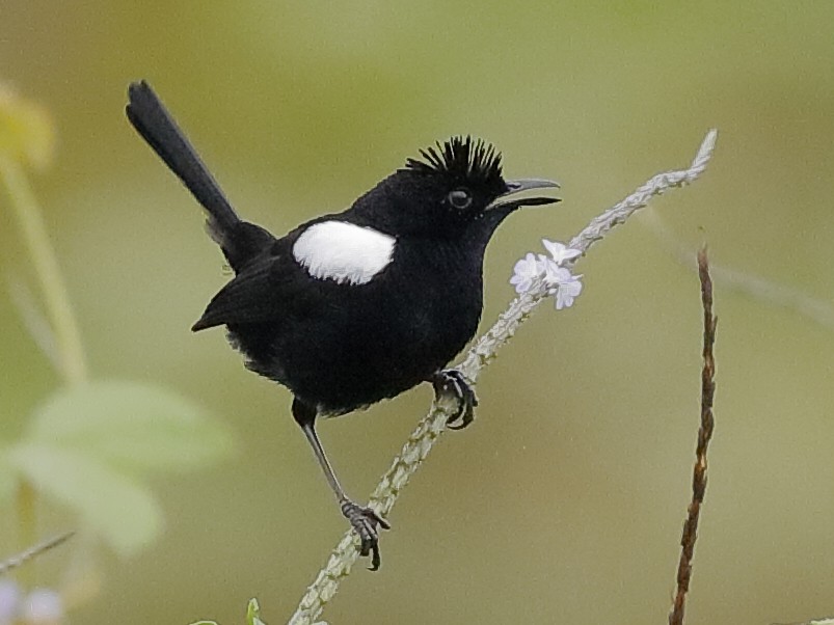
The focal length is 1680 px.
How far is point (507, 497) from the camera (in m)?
0.463
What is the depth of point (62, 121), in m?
0.465
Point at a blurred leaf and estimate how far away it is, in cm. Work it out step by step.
Location: (130, 427)
Opposite edges: (34, 414), (232, 441)
Span in pixels = √((232 − 34)² + (441 − 414)²) = 200 px
Real span ≈ 5.4 cm
Distance = focal length × real span / span in pixels = 1680 × 5.4 / 200 = 45.4 cm
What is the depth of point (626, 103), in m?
0.474
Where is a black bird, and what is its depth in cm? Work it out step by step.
Location: (354, 280)
Opposite edges: (126, 110), (475, 322)
Span in pixels = √((475 − 126)² + (322 − 110)²) = 408 px
Real span ≈ 9.2 cm
Distance = focal length × real span / span in pixels = 1680 × 9.2 / 408 = 37.9 cm
